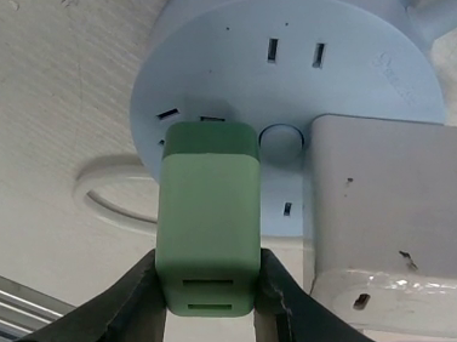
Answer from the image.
A ruler laid along the green plug would read about 0.05 m.
The green plug sits 0.12 m from the camera.
